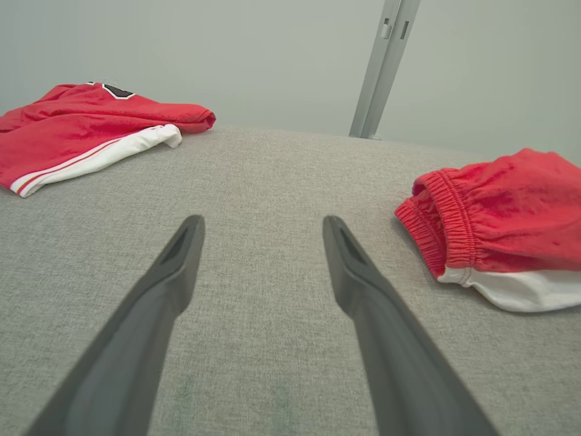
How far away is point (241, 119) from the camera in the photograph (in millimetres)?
727

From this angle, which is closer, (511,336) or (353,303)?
(353,303)

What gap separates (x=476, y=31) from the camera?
65.0 cm

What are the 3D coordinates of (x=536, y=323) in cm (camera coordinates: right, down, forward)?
(16.5, 7.1, 21.6)

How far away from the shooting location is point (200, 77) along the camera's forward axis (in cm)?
65.8

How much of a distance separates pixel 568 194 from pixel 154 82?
2.415ft

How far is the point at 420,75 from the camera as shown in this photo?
0.701 m

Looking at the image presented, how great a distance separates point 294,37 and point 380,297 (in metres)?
0.684

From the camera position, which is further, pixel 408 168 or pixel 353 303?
pixel 408 168

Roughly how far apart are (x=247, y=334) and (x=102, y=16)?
0.730m

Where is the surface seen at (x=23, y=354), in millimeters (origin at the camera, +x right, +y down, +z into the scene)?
(-147, 76, 145)

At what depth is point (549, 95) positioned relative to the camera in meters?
0.747

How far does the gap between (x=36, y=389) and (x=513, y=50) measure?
942 millimetres

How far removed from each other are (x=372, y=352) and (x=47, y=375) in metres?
0.170

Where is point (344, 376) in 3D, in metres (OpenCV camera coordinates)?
(0.029, 0.087, 0.170)

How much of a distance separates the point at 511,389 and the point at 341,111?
0.664 meters

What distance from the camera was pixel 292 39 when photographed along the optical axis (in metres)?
0.629

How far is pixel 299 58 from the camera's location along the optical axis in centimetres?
65.4

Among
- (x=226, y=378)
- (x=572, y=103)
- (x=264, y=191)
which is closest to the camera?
(x=226, y=378)

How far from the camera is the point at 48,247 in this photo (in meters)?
0.196

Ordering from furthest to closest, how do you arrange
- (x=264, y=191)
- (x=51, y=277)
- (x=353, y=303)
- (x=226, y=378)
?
(x=264, y=191), (x=51, y=277), (x=226, y=378), (x=353, y=303)

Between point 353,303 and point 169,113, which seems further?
point 169,113

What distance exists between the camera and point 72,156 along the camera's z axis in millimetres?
272
